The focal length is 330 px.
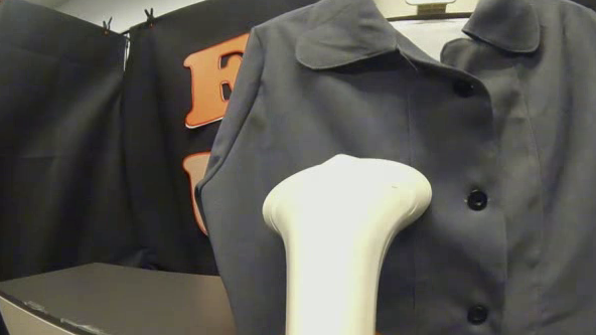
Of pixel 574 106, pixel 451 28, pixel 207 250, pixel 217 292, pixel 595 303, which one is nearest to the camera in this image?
pixel 595 303

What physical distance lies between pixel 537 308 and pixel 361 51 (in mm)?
272

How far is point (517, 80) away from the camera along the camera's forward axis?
0.715 feet

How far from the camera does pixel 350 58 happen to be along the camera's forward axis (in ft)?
0.855

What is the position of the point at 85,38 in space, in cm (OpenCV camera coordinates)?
(-84.7, -61.0, 100.3)

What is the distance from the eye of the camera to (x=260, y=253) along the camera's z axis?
246mm

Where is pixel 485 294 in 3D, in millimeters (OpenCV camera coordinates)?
(132, 100, 189)

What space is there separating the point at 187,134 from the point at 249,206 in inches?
35.96

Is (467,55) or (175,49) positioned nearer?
(467,55)

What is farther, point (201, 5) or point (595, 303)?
point (201, 5)

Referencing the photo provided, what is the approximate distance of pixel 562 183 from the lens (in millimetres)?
189

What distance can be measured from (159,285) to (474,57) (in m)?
0.577

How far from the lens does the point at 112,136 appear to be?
1.105 metres

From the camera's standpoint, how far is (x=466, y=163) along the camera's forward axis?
0.218 m

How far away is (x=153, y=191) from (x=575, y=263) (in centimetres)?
122.6

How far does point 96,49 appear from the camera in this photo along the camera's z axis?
106.5 centimetres

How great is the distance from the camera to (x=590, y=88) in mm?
190
